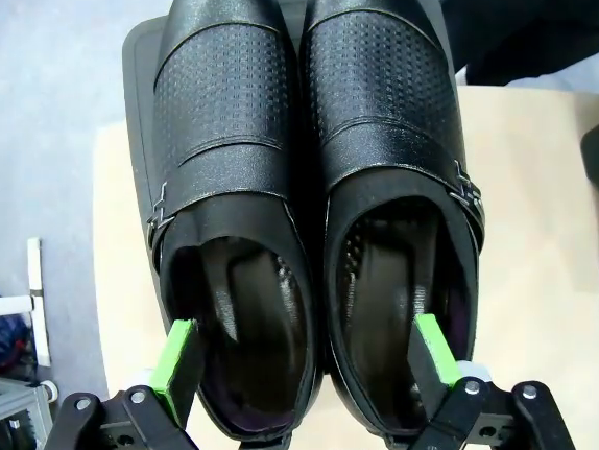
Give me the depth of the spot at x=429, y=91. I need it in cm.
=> The depth is 15.8 centimetres.
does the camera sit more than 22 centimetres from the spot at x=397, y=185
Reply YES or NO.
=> NO
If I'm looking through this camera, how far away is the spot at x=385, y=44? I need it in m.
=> 0.160 metres or so.
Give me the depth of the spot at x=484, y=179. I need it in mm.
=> It's roughly 313 millimetres from the lens.
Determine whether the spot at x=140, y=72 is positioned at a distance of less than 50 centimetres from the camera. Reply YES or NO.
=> YES
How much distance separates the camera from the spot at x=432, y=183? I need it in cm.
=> Depth: 13.6 centimetres.
